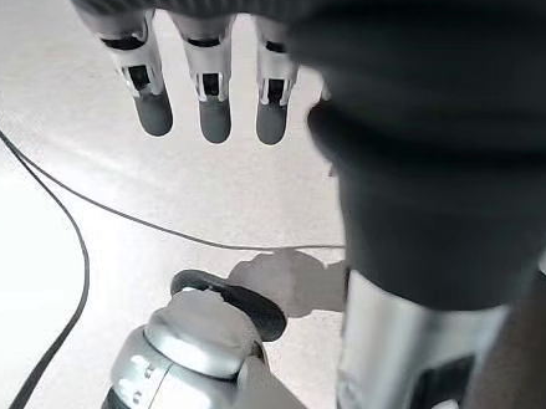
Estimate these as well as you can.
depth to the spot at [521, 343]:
27.1 in
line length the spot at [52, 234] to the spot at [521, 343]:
31.8 in
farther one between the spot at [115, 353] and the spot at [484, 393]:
The spot at [484, 393]
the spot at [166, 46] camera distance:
25.7 in
